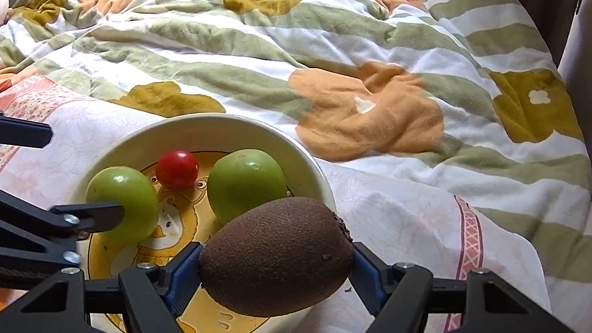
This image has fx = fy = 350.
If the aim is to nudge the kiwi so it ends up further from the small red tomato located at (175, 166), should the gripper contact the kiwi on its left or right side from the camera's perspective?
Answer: Left
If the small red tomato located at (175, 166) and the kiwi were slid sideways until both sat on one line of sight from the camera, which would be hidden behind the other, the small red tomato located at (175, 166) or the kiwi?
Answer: The small red tomato
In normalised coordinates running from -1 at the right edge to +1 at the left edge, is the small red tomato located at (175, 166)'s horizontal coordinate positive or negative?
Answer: Positive
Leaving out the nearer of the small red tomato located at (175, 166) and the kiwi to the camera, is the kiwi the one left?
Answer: No
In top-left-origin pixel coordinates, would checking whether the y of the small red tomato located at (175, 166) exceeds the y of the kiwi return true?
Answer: No
